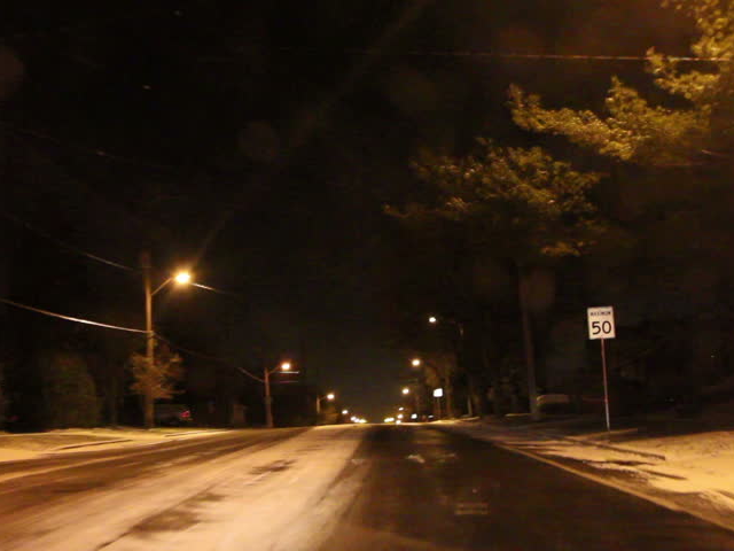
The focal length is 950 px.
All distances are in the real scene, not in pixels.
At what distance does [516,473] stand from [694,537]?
7.38 meters

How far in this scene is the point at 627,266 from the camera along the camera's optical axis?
965 inches

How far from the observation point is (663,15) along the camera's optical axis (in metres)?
20.1

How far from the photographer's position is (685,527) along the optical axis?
10.5m

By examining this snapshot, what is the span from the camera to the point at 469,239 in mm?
27475

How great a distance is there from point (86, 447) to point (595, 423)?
58.8 ft

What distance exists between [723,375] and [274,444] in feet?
58.0

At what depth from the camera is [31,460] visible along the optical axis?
83.4ft

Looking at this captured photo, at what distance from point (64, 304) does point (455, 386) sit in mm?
33847

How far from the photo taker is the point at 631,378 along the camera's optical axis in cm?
4779

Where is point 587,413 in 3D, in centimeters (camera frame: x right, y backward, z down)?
(962, -4156, 602)

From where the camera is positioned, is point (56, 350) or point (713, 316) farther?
point (56, 350)

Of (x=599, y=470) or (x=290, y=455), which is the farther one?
(x=290, y=455)

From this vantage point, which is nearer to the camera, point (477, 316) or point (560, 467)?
point (560, 467)

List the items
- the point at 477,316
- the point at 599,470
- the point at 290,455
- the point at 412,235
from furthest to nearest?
the point at 477,316
the point at 412,235
the point at 290,455
the point at 599,470

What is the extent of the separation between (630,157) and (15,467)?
15.4 metres

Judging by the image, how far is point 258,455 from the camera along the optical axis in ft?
79.2

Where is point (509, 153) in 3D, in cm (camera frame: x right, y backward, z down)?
(349, -2331, -299)

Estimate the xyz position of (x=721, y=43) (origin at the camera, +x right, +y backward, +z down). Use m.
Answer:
(6.56, -17.66, -4.29)

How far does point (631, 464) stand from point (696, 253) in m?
5.86

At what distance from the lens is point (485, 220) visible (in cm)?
2460

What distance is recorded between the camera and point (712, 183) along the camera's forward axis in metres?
19.7

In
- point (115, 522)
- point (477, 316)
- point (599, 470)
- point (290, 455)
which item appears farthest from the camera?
point (477, 316)
